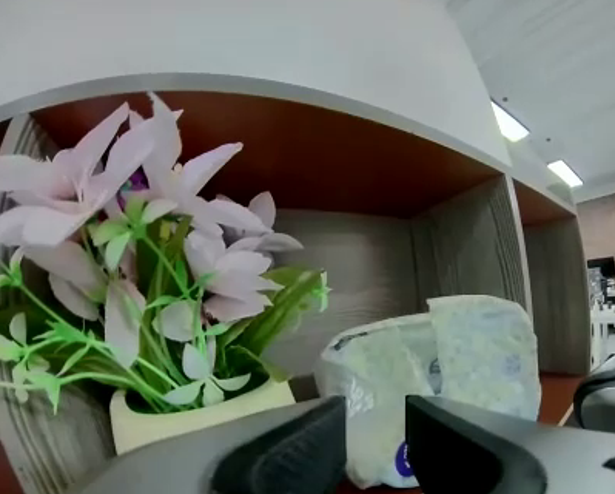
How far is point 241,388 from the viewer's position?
95 mm

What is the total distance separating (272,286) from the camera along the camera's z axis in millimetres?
124

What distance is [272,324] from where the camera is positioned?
0.12 m

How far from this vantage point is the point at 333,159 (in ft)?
0.49

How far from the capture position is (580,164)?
80.62 inches

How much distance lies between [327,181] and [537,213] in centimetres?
29.8

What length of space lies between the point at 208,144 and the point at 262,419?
132 millimetres

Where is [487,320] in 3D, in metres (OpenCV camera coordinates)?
(0.108, 0.043, 0.109)

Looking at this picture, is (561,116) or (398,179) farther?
(561,116)

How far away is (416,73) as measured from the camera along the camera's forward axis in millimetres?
357

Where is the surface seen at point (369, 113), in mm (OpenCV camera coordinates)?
(29, -71, 114)

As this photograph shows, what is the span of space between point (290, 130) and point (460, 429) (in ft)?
0.49

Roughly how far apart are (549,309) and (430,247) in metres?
0.28

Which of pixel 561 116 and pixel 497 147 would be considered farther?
pixel 561 116

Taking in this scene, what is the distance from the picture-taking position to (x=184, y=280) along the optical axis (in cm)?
9.7

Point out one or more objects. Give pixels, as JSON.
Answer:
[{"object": "potted artificial flowers", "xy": [142, 277]}]

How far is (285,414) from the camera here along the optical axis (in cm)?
7.3

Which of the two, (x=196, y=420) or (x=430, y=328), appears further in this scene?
(x=430, y=328)
